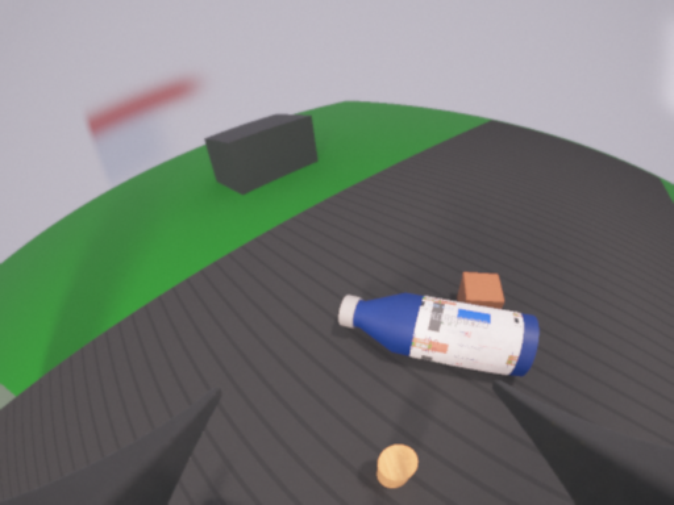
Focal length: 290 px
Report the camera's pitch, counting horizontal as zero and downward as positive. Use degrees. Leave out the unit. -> 38
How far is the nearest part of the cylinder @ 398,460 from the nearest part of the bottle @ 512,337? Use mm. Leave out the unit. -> 87
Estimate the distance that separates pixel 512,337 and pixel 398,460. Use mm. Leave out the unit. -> 131
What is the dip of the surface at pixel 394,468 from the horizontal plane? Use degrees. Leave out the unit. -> 0
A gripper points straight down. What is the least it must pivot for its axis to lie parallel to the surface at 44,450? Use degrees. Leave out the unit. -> 90
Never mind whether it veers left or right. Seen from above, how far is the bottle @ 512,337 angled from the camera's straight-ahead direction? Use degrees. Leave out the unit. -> 63
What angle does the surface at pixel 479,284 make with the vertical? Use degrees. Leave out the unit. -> 90
